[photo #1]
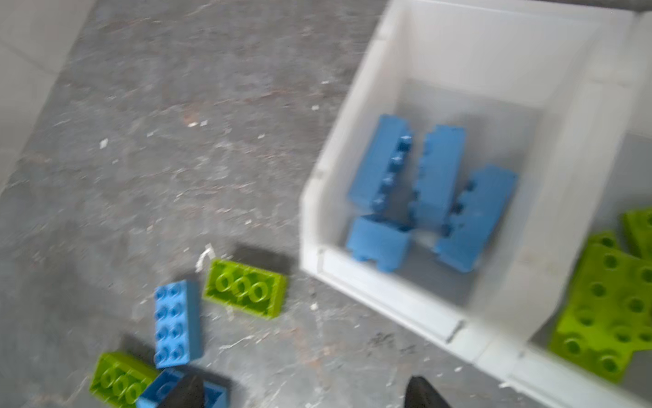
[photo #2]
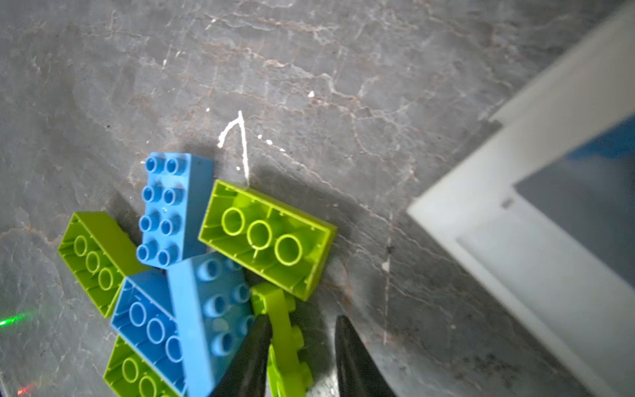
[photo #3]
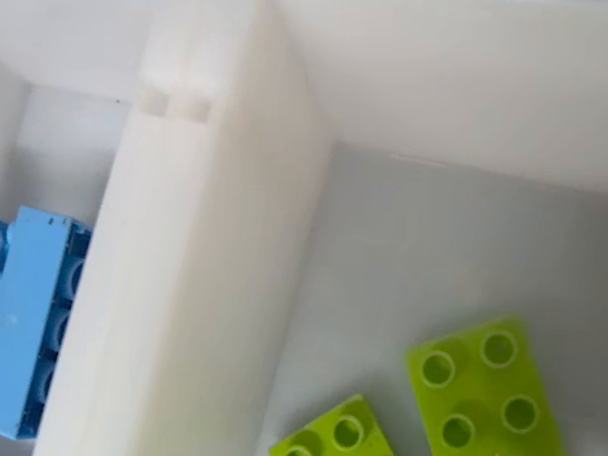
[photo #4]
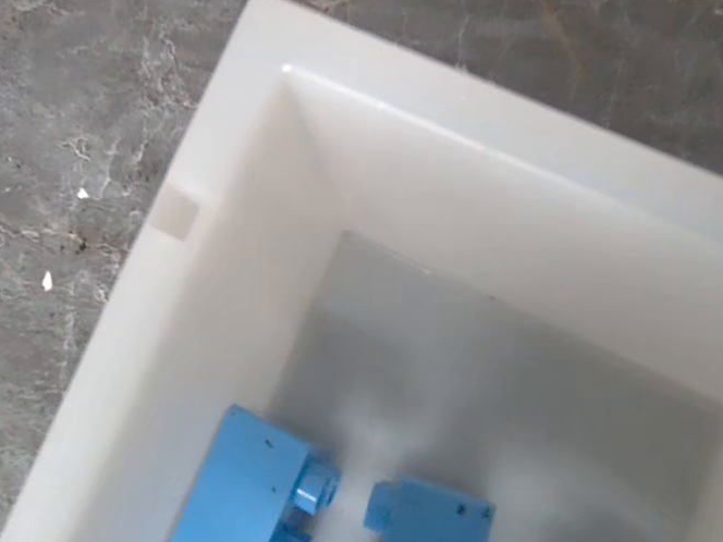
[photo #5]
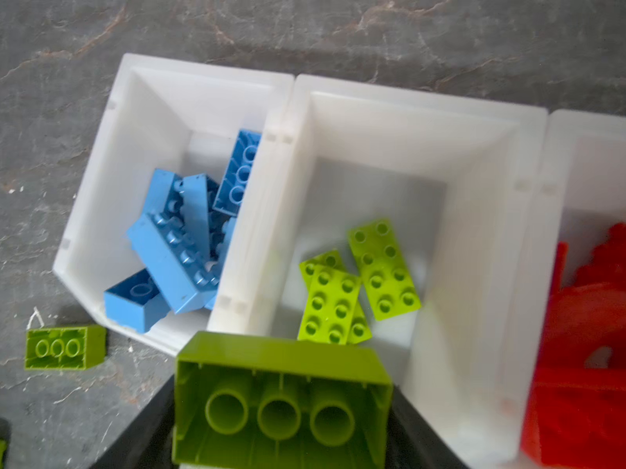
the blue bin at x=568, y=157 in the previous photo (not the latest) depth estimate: 10.7 cm
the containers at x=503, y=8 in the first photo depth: 17.7 cm
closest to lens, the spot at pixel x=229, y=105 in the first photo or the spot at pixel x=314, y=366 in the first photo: the spot at pixel x=314, y=366 in the first photo
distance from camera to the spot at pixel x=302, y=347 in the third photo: 17.9 cm
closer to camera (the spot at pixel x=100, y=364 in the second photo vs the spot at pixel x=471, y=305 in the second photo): the spot at pixel x=471, y=305 in the second photo
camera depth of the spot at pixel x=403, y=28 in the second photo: 10.9 cm
